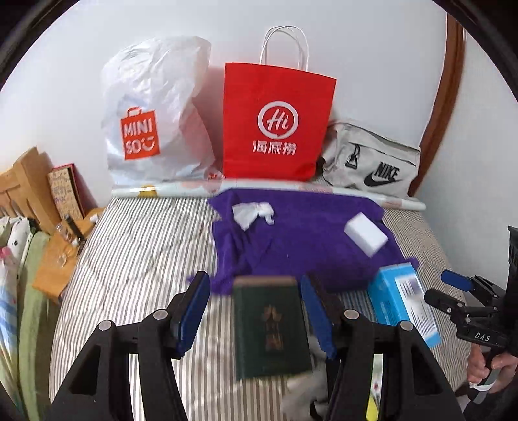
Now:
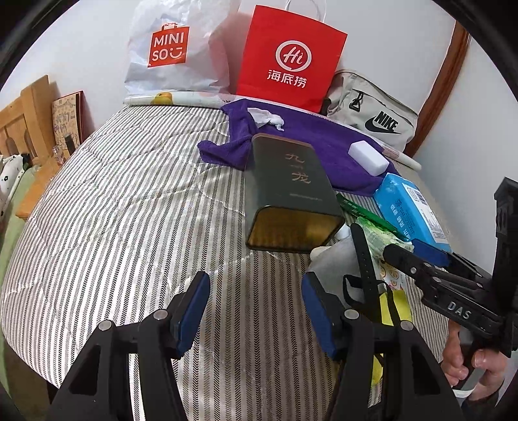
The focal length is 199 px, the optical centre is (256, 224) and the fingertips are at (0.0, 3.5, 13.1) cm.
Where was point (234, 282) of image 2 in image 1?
[229, 412]
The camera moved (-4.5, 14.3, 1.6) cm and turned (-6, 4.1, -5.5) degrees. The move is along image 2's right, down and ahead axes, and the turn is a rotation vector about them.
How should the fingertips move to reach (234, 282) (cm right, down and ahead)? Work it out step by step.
Same point in image 1: (229, 412)
Lens distortion: too large to triangulate
Depth ≈ 16.8 cm
Right of the camera ≈ -1.9 cm
Down from the camera ≈ 5.1 cm
From the fingertips = (right, down, depth) - fingertips = (-1.9, 5.1, 16.8) - (0.0, 3.5, 13.1) = (-1.9, 1.6, 3.7) cm
If I closed now, would that point be between the fingertips? no
